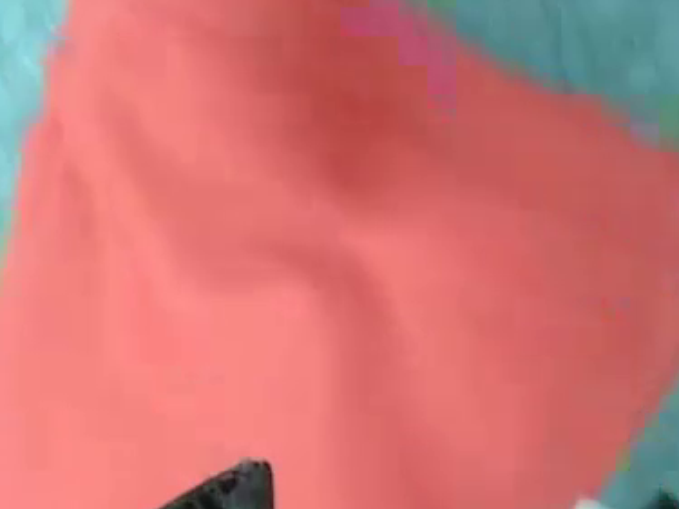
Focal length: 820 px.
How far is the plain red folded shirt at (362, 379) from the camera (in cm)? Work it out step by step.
Physical size ≈ 16.3 cm
Endpoints: (18, 186), (578, 501)
Apparent size = √((578 - 18)² + (501 - 186)²) = 643 px
Depth = focal length · physical size / apparent size = 820 · 16.3 / 643 = 20.8 cm
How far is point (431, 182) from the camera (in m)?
0.192
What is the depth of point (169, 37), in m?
0.189
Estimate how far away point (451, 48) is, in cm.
18.5
